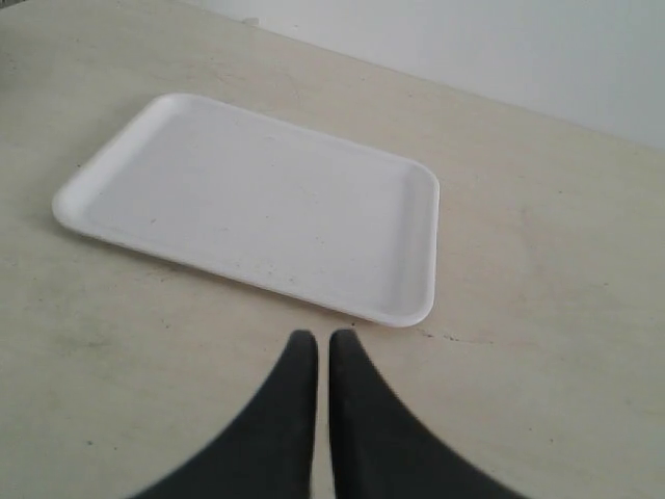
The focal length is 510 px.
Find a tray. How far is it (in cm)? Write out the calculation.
Location: (234, 192)
Endpoints: (99, 152), (435, 253)
Apparent size = √((435 − 99)² + (253 − 152)²) = 351 px
Physical size ≈ 26.6 cm
Depth = focal length × physical size ÷ apparent size = 510 × 26.6 ÷ 351 = 38.6 cm
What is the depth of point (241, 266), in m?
0.342
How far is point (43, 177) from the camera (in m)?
0.368
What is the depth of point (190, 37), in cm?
58.7
